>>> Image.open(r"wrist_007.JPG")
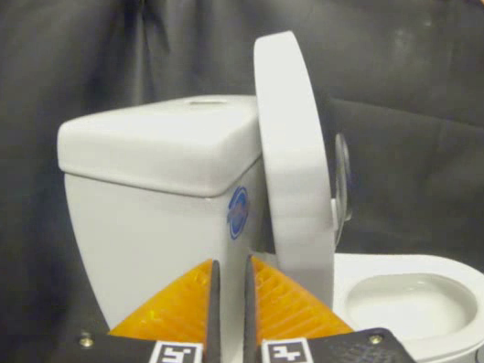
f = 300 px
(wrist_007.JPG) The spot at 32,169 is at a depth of 17.3 in.
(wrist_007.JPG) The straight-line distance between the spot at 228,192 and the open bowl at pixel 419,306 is 21.6 in.
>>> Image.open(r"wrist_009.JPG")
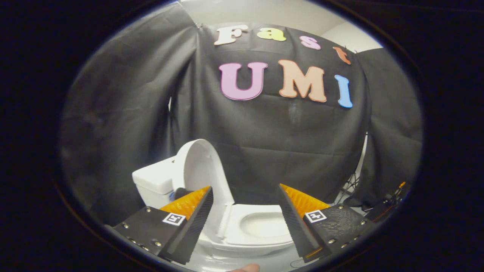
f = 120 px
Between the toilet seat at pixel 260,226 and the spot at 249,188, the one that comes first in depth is the toilet seat at pixel 260,226.
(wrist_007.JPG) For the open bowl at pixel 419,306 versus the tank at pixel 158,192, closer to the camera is the tank.
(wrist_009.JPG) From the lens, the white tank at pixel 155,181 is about 8.8 in away.
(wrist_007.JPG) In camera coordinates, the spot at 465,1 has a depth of 19.7 in.
